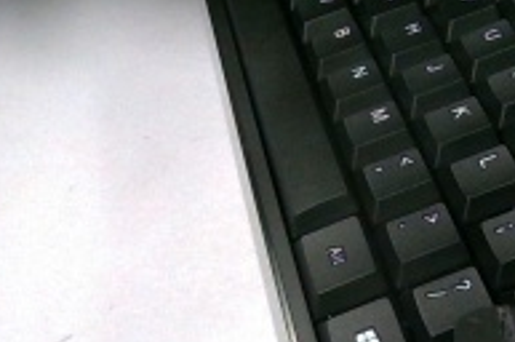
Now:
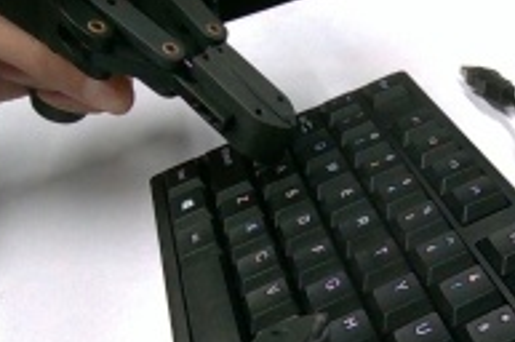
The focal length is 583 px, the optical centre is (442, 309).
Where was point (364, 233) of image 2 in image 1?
out of view
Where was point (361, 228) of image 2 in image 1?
out of view
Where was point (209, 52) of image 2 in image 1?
out of view
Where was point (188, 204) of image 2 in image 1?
out of view
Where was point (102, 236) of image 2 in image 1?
out of view
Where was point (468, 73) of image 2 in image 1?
out of view
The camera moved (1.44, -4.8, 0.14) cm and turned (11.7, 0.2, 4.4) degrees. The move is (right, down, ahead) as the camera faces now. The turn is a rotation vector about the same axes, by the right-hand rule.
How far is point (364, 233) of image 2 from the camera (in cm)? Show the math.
In image 1: out of view, so can't triangulate
Depth ≈ 20.4 cm
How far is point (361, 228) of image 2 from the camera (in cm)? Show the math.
In image 1: out of view, so can't triangulate
Depth ≈ 20.6 cm
